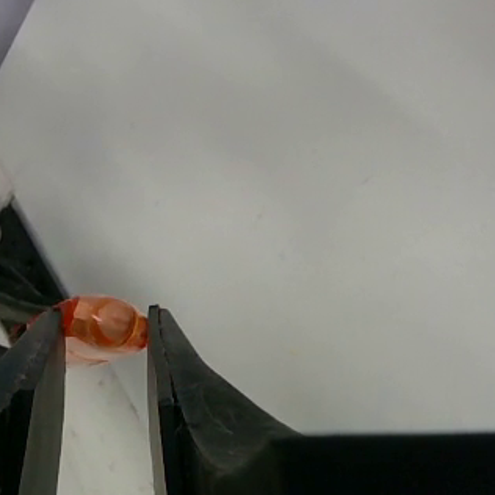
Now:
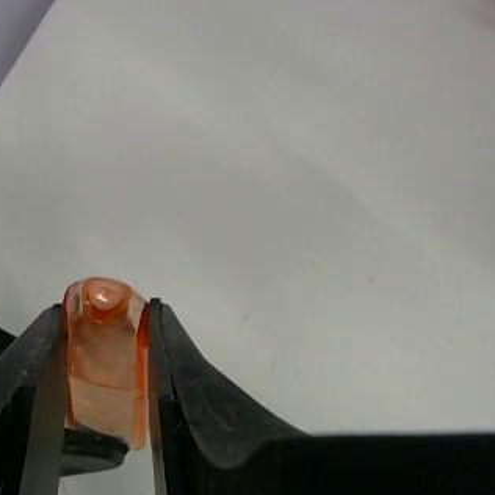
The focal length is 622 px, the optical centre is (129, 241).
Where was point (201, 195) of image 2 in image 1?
[221, 109]
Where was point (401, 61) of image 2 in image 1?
out of view
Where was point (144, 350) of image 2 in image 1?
moved
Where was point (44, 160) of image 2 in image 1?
[78, 78]
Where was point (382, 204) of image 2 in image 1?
[381, 115]
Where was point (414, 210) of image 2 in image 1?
[408, 121]
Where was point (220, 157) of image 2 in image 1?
[238, 73]
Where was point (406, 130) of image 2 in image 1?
[405, 45]
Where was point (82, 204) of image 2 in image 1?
[115, 119]
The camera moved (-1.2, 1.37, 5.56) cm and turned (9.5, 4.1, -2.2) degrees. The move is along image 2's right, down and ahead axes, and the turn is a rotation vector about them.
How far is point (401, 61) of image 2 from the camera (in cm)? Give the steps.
Same point in image 1: out of view, so can't triangulate
Estimated depth ≈ 36.8 cm
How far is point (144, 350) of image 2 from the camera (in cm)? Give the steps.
Same point in image 1: it moved, so can't triangulate
Estimated depth ≈ 15.5 cm
